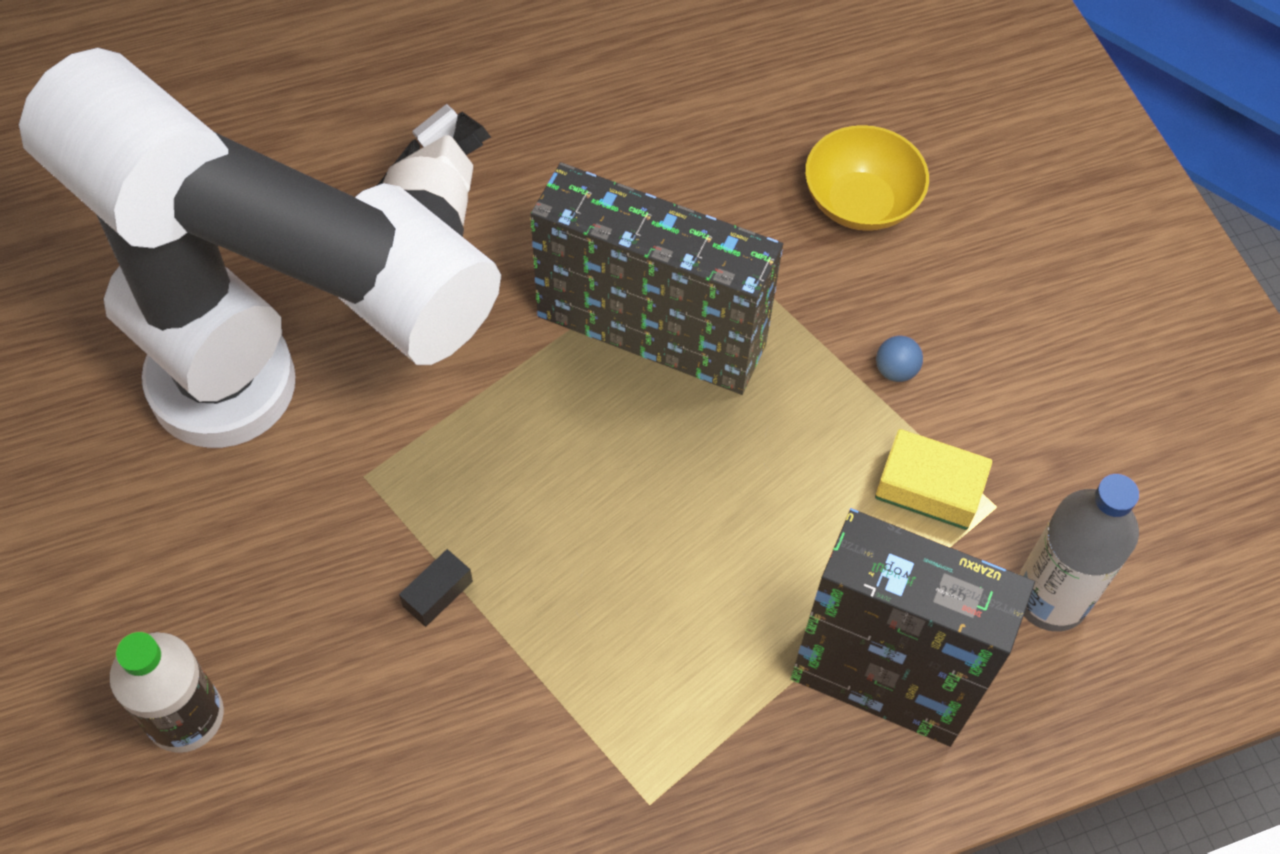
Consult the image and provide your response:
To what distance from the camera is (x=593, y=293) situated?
1.405m

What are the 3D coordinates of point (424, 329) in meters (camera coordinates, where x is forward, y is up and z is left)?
(1.212, 0.075, 0.167)

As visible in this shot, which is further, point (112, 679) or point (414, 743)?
point (414, 743)

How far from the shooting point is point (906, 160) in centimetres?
154.8

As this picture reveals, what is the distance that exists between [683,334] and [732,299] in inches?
3.63

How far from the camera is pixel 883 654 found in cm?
119.1

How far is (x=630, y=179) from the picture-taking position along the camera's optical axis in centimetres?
156.4

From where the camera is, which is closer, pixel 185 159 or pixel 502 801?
pixel 185 159

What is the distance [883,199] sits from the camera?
5.095 ft

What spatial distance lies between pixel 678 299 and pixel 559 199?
133 mm

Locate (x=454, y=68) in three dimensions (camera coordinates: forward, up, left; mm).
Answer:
(1629, 372, 193)

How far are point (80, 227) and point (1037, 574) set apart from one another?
95.5 cm

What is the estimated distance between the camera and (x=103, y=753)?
4.188 feet

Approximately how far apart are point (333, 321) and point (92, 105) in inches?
16.16

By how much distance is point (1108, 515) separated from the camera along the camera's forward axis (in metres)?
1.187

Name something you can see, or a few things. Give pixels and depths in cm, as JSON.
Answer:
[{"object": "bottle", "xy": [1081, 553], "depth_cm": 121.6}, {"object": "block", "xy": [436, 126], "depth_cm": 143.4}]

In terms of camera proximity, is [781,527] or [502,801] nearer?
[502,801]

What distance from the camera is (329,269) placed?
1.192 metres
